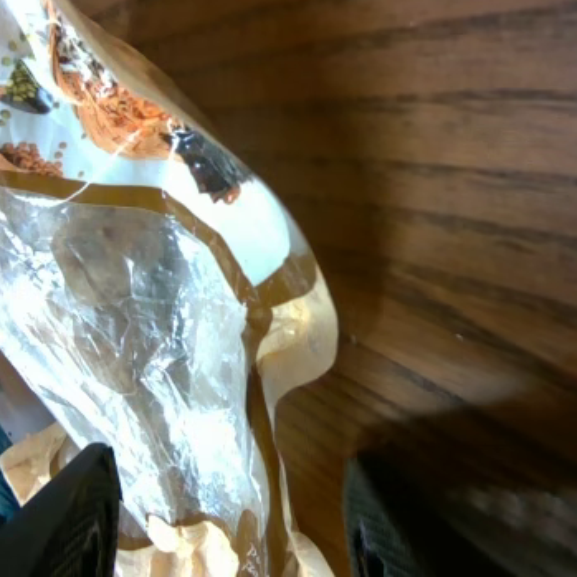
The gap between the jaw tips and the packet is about 4.5 centimetres.
